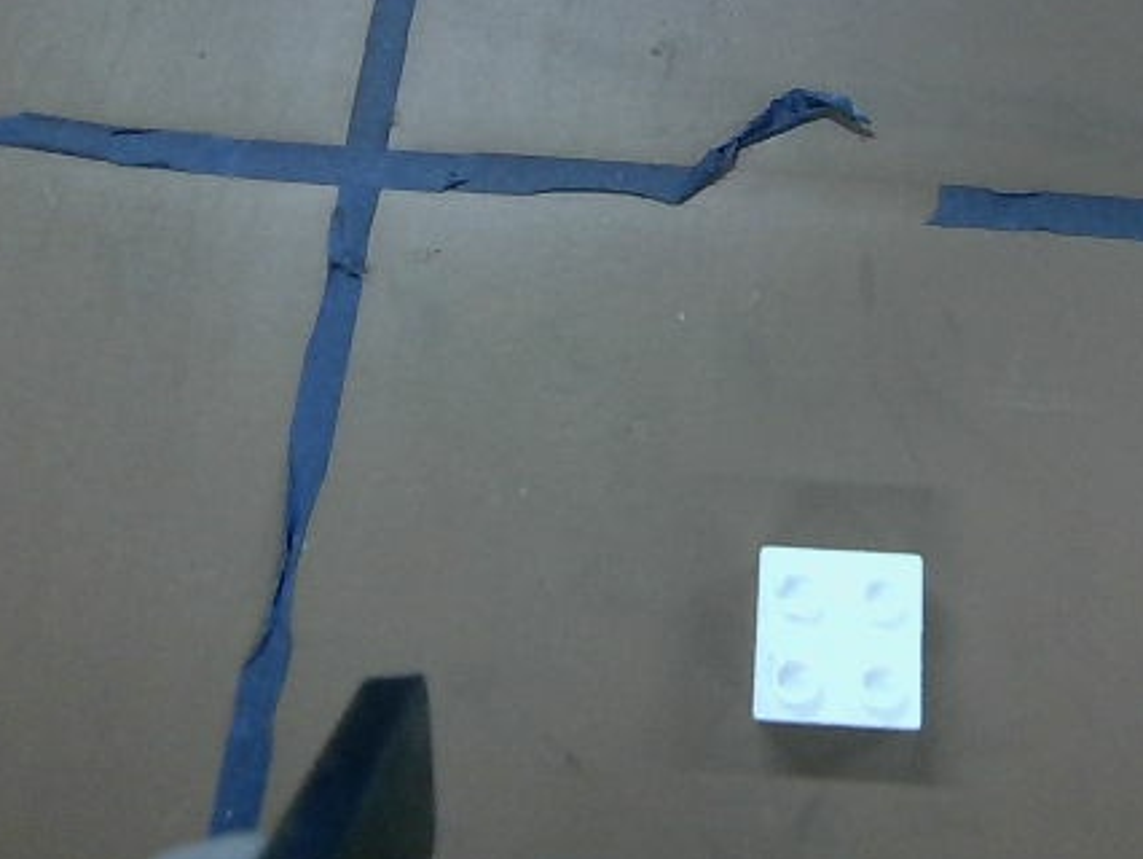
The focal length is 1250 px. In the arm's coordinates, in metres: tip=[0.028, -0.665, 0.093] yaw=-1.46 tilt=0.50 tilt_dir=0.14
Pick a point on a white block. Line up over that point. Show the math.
White block: pixel (841, 626)
Going straight down, the gripper lands at: (788, 721)
Offset right in the picture ≈ 0.011 m
Offset up in the picture ≈ 0.017 m
Picture right, in the arm's axes = (cos(yaw), sin(yaw)) = (cos(-1.46), sin(-1.46)) = (0.111, -0.994)
Picture up, in the arm's axes = (-sin(yaw), cos(yaw)) = (0.994, 0.111)
Move = offset right × picture right + offset up × picture up = 0.011 × (0.111, -0.994) + 0.017 × (0.994, 0.111) = (0.018, -0.009) m
Target = tip + move = (0.028, -0.665) + (0.018, -0.009) = (0.046, -0.674) m
Distance to move = √(0.018² + (-0.009)²) = 0.02012 m
Lined up before moving (within 0.02 m)? 0.02012 ≥ 0.02, so no
